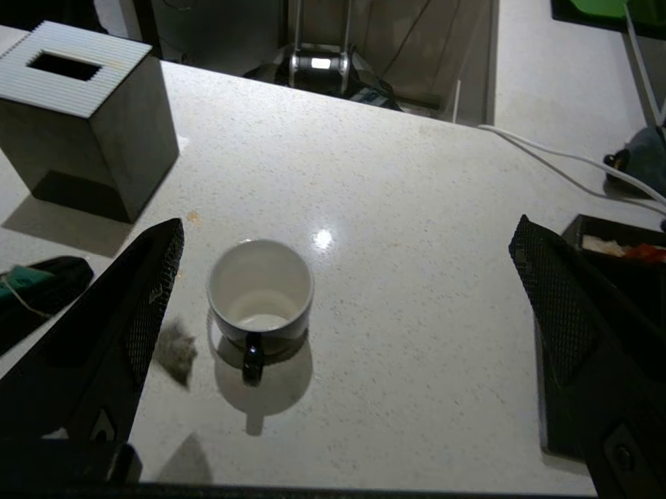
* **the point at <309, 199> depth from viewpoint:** 558 mm
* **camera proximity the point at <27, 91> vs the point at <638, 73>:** the point at <27, 91>
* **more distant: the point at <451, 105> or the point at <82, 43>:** the point at <451, 105>
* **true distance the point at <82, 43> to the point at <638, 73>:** 859 mm
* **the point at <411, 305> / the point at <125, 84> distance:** 370 mm
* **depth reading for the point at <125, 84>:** 432 mm
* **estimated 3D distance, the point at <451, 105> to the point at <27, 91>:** 1355 mm
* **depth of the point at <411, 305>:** 483 mm
